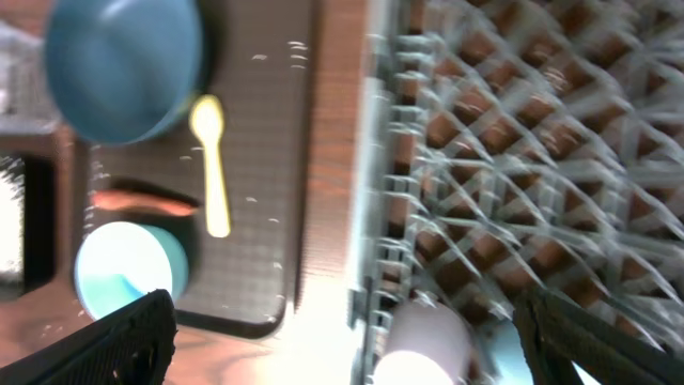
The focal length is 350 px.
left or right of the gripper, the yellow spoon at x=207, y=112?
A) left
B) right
A

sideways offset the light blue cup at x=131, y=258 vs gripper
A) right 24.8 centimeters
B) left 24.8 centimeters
B

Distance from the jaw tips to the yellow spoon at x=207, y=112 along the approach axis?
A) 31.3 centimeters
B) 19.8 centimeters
A

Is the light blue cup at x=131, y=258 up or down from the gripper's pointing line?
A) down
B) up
A

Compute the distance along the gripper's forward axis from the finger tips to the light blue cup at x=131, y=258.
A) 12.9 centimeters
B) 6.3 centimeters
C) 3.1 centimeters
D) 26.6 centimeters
D

